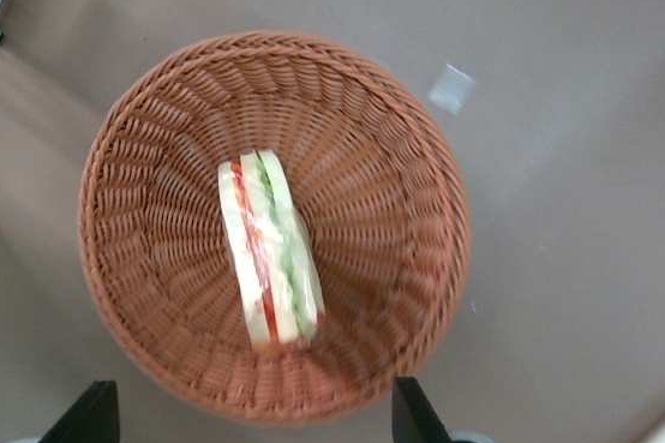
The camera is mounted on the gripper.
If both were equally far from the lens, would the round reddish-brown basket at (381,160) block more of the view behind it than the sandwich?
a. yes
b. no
a.
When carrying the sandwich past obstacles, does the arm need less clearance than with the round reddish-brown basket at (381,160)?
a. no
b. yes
b.
